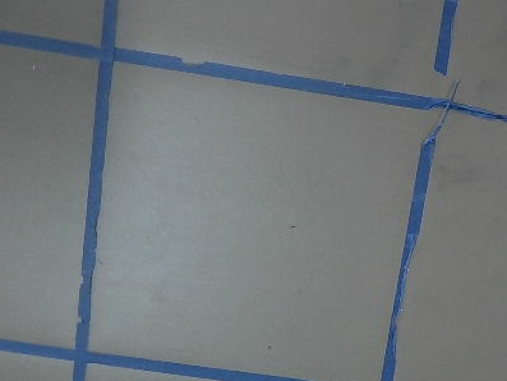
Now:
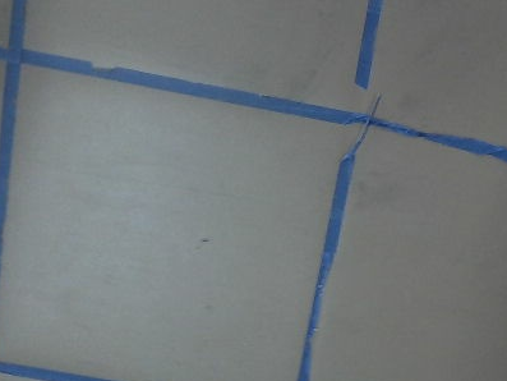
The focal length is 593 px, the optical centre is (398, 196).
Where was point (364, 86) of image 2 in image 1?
[443, 72]
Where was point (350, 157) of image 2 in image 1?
[431, 141]
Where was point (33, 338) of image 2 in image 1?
[127, 328]
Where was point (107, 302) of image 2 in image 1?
[199, 290]
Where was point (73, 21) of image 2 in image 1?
[164, 19]
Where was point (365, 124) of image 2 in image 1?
[445, 109]
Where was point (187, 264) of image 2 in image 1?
[275, 250]
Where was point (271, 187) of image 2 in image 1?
[355, 173]
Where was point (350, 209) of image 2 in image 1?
[432, 191]
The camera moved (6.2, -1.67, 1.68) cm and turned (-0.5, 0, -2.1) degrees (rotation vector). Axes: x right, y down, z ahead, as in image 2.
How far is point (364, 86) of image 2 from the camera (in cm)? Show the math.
Match in image 1: (443, 72)
Lens distortion: small
Corrected for the turn = (443, 72) rotated by (0.5, 0, 2.1) degrees = (448, 68)
Shift in x = 448 - 364 = 84 px
Pixels from centre = 448 - 398 = 50 px
Depth = (focal length × move right - pixels from centre × move ahead) / shift = (593 × 6.2 - 50 × 1.68) / 84 = (3676.6 - 84) / 84 = 3592.6 / 84 = 42.8 cm
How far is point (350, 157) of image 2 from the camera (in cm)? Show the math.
Match in image 1: (431, 141)
Lens distortion: small
Corrected for the turn = (431, 141) rotated by (0.5, 0, 2.1) degrees = (433, 137)
Shift in x = 433 - 350 = 83 px
Pixels from centre = 433 - 398 = 35 px
Depth = (focal length × move right - pixels from centre × move ahead) / shift = (593 × 6.2 - 35 × 1.68) / 83 = (3676.6 - 58.8) / 83 = 3617.8 / 83 = 43.6 cm
